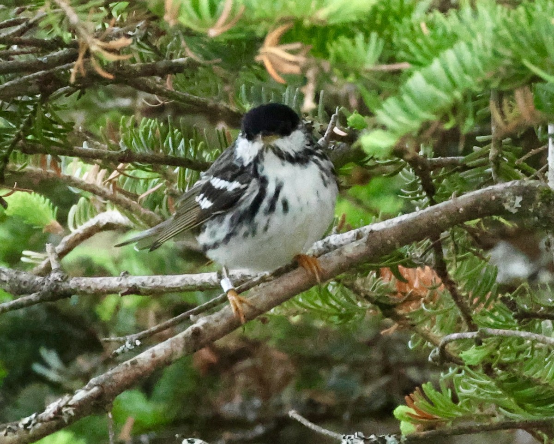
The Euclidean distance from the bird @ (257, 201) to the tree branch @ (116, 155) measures 68 mm.
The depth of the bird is 313 mm.
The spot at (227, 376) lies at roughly 390 mm from the camera.
